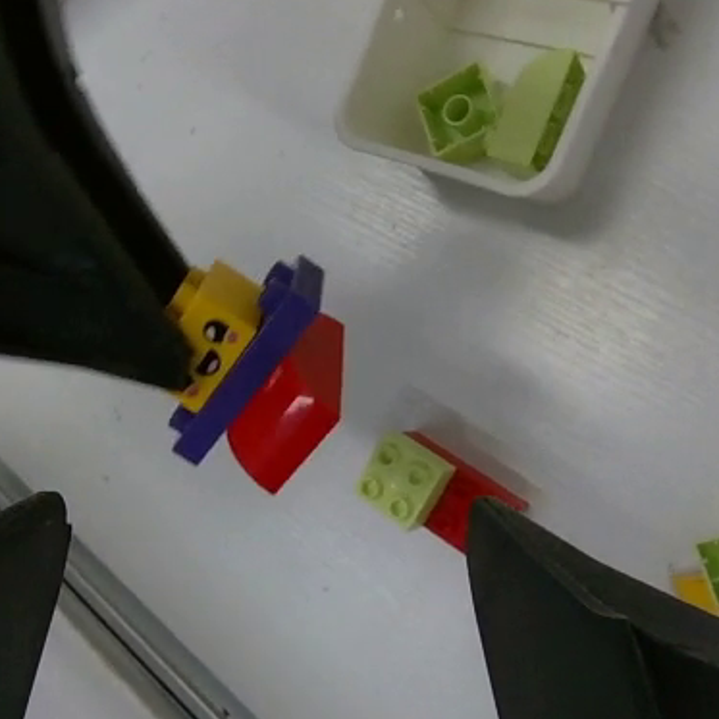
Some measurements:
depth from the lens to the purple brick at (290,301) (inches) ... 8
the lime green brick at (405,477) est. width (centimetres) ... 3
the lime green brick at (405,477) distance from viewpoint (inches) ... 13
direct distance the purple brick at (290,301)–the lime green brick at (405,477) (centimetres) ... 14
